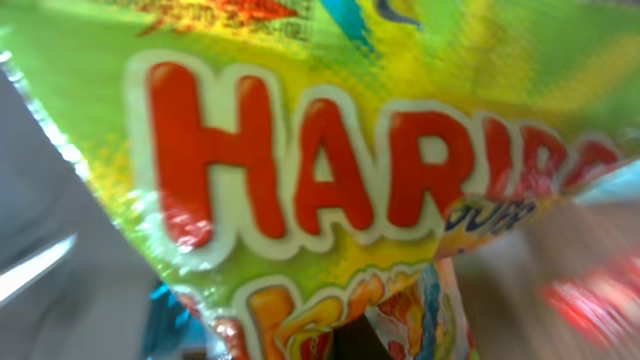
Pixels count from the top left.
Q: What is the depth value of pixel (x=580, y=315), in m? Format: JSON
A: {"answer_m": 0.258}
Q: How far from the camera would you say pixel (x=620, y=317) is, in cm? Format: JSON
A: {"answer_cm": 23.2}
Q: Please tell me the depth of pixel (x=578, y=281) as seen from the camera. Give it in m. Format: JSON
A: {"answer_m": 0.262}
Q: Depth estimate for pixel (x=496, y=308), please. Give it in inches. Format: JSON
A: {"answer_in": 13.5}
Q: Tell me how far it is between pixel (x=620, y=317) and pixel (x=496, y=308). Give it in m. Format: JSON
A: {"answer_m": 0.119}
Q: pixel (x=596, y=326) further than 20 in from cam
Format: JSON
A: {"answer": false}
